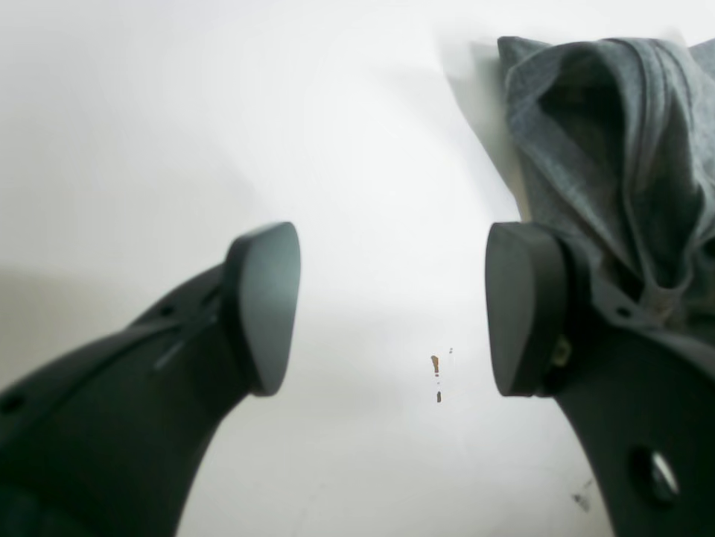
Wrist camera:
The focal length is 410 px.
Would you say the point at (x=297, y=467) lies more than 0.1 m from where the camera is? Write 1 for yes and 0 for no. 1
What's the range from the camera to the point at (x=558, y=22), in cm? Approximately 26.4 cm.
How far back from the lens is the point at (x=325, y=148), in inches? Approximately 7.8 in.
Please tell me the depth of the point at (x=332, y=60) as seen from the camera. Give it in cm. Approximately 20.7 cm.
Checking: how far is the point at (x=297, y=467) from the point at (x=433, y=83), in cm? Approximately 20.4 cm.
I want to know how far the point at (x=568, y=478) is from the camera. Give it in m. Approximately 0.203 m.
